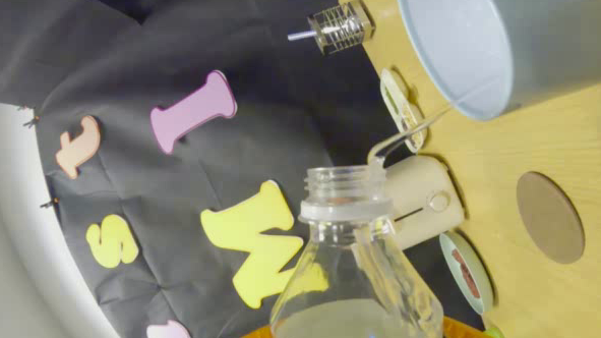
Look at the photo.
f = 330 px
closer one (the spot at pixel (246, 315), the grey cup located at (516, 25)): the grey cup located at (516, 25)
the round brown coaster located at (549, 217) camera depth: 23.0 cm
depth to the spot at pixel (549, 125): 18.9 cm
estimated depth of the spot at pixel (249, 164): 89.6 cm
